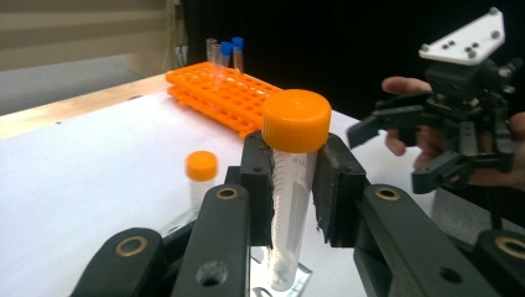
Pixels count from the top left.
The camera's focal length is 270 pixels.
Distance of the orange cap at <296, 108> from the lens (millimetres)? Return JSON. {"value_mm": 83}
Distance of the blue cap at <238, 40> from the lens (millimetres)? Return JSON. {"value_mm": 435}
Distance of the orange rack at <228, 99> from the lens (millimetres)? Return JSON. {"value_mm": 427}
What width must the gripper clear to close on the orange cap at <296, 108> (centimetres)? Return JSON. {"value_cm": 2.0}
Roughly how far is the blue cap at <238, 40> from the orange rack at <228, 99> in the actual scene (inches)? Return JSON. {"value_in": 3.9}
